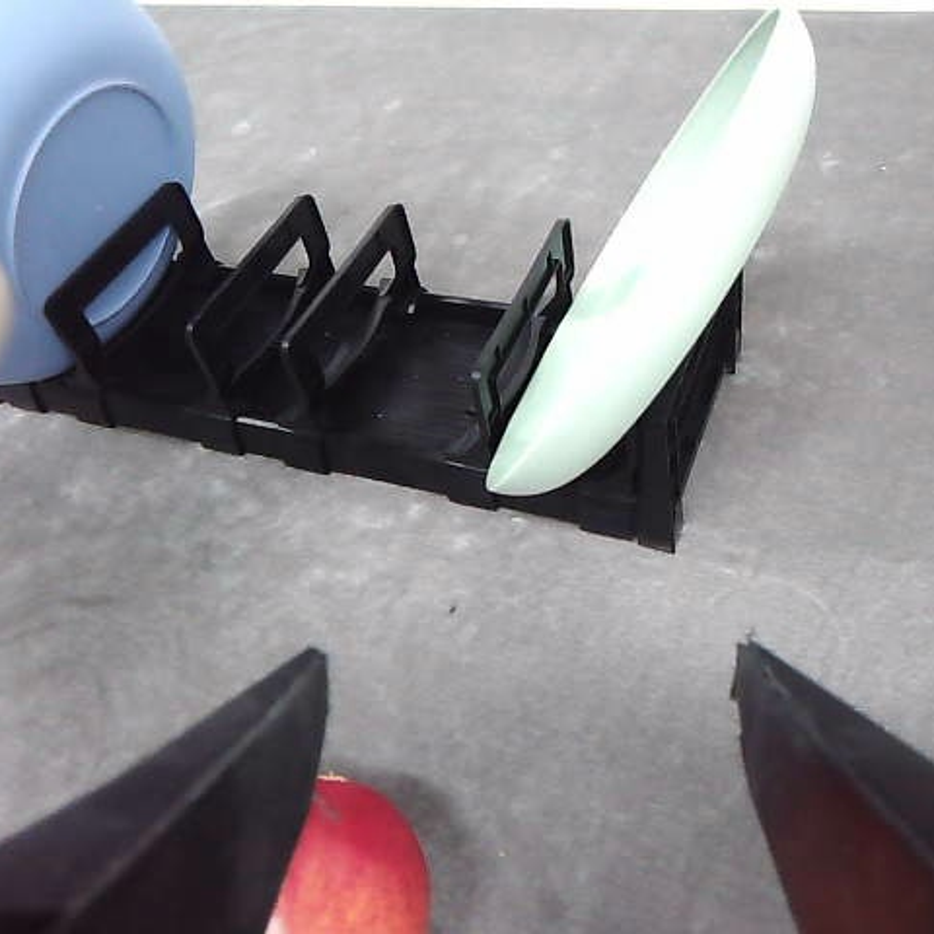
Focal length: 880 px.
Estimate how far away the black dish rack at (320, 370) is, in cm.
41.2
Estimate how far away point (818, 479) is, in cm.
37.0
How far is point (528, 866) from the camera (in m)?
0.289
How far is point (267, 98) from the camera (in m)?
0.673
